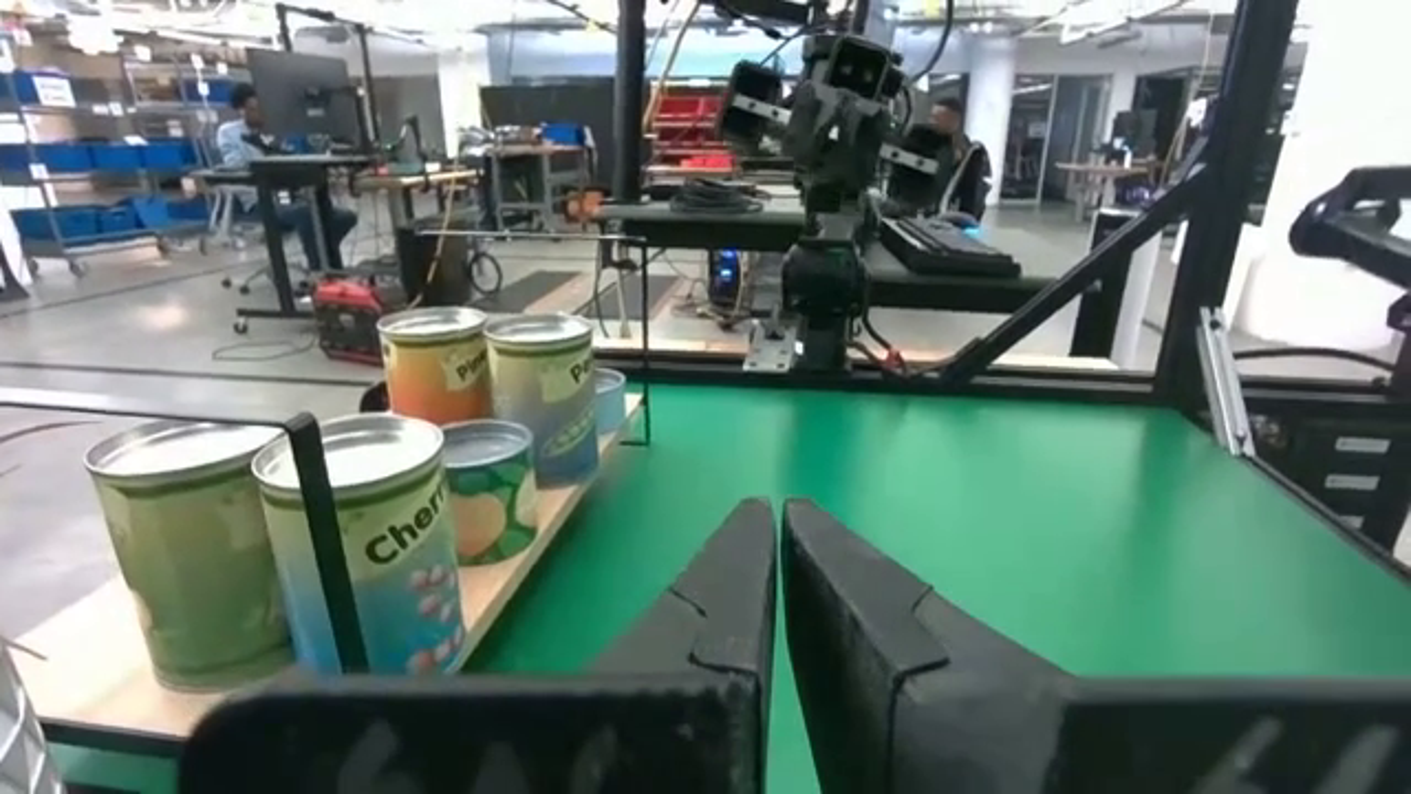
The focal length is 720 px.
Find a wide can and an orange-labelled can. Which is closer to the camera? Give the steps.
Wide can: pixel (179, 492), depth ≈ 25.8 cm
Orange-labelled can: pixel (433, 338), depth ≈ 43.4 cm
Comparison: 25.8 < 43.4
Closer: wide can
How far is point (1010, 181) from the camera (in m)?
4.268
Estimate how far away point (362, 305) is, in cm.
354.4
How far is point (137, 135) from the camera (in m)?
4.844
